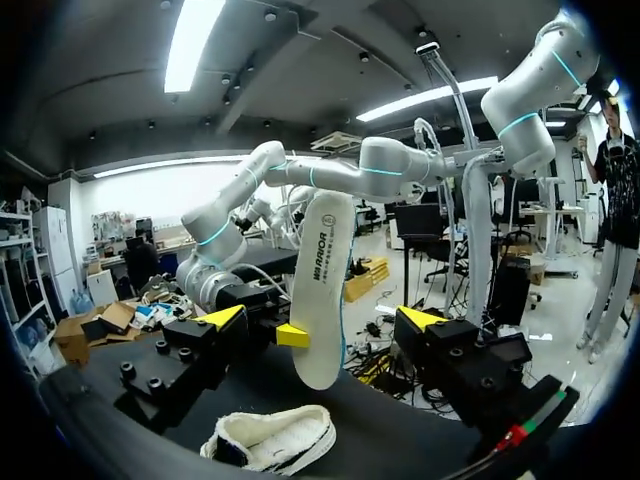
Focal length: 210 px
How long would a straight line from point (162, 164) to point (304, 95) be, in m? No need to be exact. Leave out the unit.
3.3

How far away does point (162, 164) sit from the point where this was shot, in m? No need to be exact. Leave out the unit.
3.4

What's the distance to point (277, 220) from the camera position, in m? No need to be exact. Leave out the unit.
1.5

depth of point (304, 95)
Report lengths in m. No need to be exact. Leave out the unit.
3.5

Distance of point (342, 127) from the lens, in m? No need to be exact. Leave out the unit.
4.7

